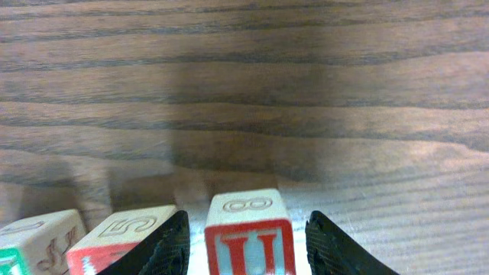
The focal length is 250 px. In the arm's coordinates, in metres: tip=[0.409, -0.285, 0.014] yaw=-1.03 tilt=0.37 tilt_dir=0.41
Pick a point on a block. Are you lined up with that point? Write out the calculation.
Block: pixel (248, 225)
Spot straight below the gripper: (243, 225)
Offset right in the image ≈ 0.001 m
Offset up in the image ≈ 0.005 m
Image right, in the arm's axes = (cos(yaw), sin(yaw)) = (cos(-1.03), sin(-1.03)) = (0.515, -0.857)
Image up, in the arm's axes = (-sin(yaw), cos(yaw)) = (0.857, 0.515)
Move = offset right × image right + offset up × image up = 0.001 × (0.515, -0.857) + 0.005 × (0.857, 0.515) = (0.005, 0.002) m
New position = tip + move = (0.409, -0.285) + (0.005, 0.002) = (0.414, -0.283) m
Distance to move = √(0.005² + 0.002²) = 0.005 m
Lined up (within 0.02 m)? 0.005 < 0.02, so yes
